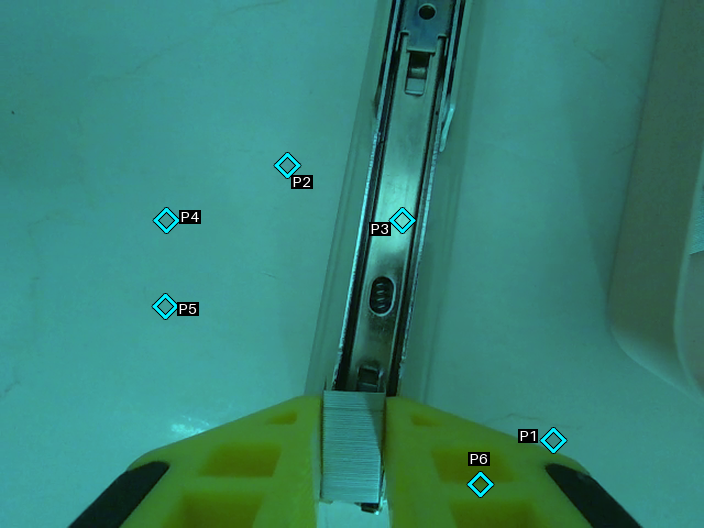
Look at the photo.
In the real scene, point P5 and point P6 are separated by 0.114 m, point to point.
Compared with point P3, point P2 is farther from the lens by 0.034 m.
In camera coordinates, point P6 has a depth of 0.059 m.
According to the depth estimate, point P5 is 0.140 m from the camera.
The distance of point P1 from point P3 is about 0.078 m.
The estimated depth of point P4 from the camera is 0.142 m.
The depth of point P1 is 0.122 m.
